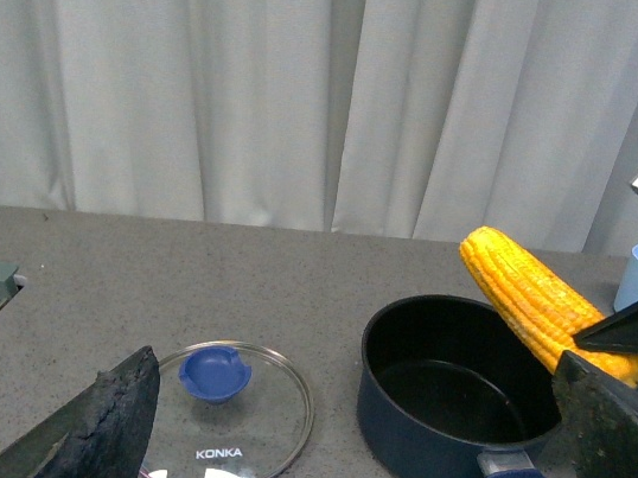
[request] How far to the left or right of where the gripper is pointing is the corn, in cm?
[reply] Roughly 12.8 cm right for the corn.
[request] is the pot @ column 458, row 412 left of the jaws
Write 1 for yes and 0 for no.
[reply] 0
[request] in gripper frame, up/down to the pot @ column 458, row 412, in cm?
[reply] It's 25.8 cm down.
